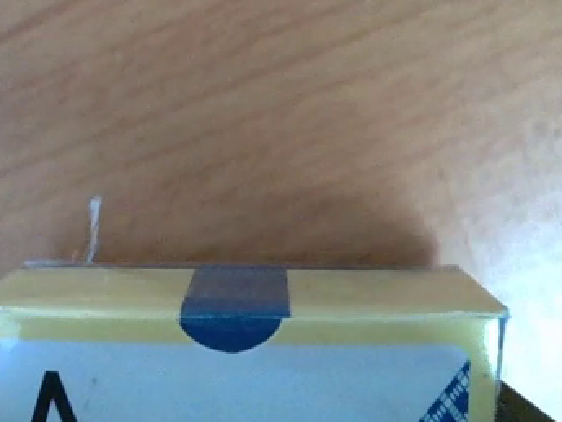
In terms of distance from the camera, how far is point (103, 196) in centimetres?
9.6

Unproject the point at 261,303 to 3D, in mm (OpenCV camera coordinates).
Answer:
(-2, 11, 75)

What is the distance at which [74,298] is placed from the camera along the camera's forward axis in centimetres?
7.5

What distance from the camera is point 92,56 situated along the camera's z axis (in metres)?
0.091

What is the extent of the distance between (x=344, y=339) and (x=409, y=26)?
4.5 centimetres

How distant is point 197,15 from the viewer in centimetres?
8.9

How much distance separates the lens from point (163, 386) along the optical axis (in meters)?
0.074

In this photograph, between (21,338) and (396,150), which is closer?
(21,338)

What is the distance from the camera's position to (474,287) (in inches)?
3.36

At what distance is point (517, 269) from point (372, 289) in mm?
29

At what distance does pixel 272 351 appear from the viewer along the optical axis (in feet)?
0.241

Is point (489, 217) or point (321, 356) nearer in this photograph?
point (321, 356)

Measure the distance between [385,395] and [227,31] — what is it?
5.3 cm

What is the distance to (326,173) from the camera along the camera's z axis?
95 mm

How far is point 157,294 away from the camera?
0.078m

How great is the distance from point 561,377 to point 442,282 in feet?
0.106

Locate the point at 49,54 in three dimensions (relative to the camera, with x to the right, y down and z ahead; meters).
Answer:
(-0.034, -0.023, 0.091)

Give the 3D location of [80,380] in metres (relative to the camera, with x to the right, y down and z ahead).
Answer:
(-0.023, 0.020, 0.073)

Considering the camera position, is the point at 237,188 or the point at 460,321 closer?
the point at 460,321
